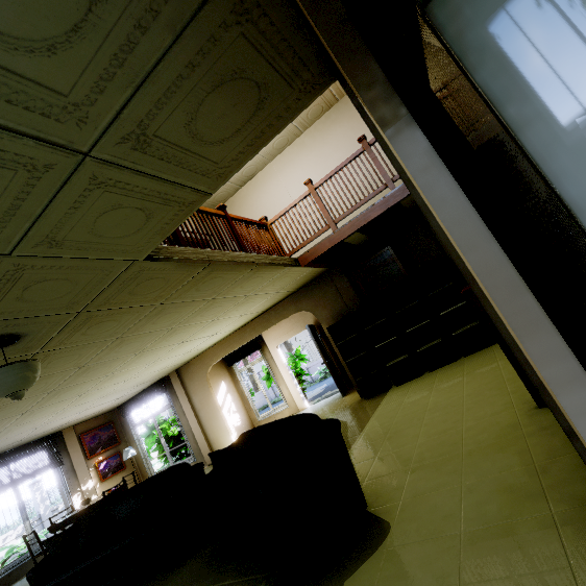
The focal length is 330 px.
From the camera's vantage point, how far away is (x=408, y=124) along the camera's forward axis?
3.65 ft

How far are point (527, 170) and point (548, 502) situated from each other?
1.82 m

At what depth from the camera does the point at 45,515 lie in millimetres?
14197

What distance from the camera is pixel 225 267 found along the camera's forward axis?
14.2 feet

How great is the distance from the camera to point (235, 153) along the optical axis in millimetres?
2386

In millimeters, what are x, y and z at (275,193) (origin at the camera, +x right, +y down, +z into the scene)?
(-406, -2389, 7995)

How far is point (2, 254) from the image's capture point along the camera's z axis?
224 centimetres

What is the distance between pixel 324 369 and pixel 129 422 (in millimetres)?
13674

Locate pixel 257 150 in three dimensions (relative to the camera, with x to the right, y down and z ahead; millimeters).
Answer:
(-264, -1053, 2467)

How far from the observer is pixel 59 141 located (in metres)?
1.69

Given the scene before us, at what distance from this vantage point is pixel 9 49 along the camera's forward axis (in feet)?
4.14

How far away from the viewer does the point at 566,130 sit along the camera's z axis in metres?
0.94

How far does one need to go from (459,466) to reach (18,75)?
11.6 ft

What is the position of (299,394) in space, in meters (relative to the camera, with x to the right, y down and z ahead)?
(0.22, 3.13, 10.32)

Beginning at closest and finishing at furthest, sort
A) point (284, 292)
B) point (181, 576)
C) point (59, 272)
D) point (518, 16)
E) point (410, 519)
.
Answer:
point (518, 16) → point (410, 519) → point (59, 272) → point (181, 576) → point (284, 292)

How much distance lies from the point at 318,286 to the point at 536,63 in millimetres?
6662

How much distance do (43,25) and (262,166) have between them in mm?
7074

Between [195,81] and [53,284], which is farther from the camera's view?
[53,284]

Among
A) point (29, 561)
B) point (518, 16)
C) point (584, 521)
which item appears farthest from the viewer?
point (29, 561)

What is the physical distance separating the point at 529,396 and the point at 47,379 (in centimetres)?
613

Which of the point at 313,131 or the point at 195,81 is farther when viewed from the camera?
the point at 313,131

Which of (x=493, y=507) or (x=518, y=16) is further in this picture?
(x=493, y=507)

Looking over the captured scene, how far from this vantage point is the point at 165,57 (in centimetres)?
155
